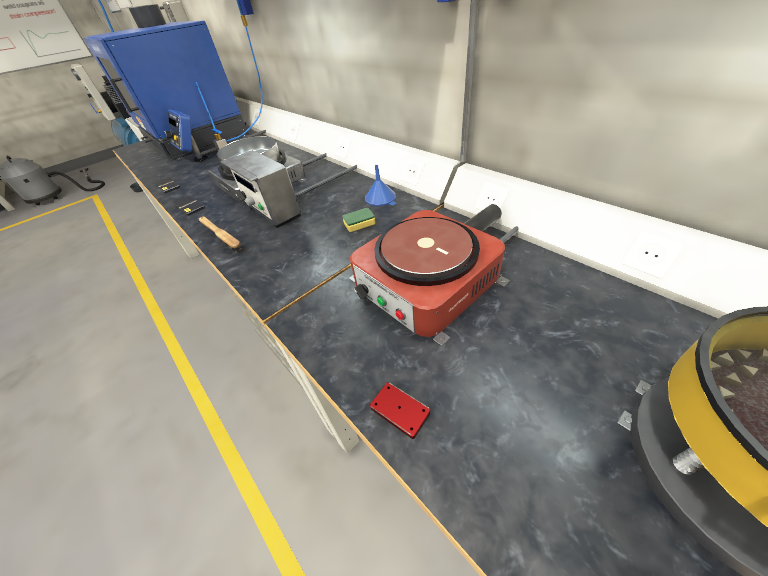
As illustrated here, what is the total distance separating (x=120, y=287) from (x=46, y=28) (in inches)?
145.54

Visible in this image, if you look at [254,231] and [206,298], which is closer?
[254,231]

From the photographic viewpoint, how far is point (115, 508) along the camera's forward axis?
4.208 ft

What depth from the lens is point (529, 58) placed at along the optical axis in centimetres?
76.4

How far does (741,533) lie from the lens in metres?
0.40

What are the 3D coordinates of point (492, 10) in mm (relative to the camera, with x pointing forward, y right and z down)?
(767, 264, -676)

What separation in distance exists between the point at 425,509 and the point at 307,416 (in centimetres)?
110.2

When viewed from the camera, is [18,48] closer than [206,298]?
No

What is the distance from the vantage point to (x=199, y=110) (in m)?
1.66

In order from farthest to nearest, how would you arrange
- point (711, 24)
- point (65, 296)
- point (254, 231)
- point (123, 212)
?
point (123, 212) → point (65, 296) → point (254, 231) → point (711, 24)

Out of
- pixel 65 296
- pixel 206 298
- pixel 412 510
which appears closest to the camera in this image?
pixel 412 510

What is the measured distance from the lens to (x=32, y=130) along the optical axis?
3845mm

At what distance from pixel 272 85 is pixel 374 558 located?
220.3 cm

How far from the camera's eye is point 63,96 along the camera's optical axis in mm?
3887

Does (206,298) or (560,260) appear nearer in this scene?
(560,260)

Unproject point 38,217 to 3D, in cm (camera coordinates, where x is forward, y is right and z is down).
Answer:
(330.9, -363.6, -74.2)

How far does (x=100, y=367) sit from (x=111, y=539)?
97.8 cm

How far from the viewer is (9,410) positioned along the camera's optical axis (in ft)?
5.46

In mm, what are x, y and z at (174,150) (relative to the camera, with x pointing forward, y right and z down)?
(1666, -1110, -728)

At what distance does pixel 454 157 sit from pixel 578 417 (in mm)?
866

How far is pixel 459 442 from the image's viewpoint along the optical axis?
1.781ft

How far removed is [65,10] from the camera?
3.60 m

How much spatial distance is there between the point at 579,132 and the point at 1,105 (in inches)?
231.66
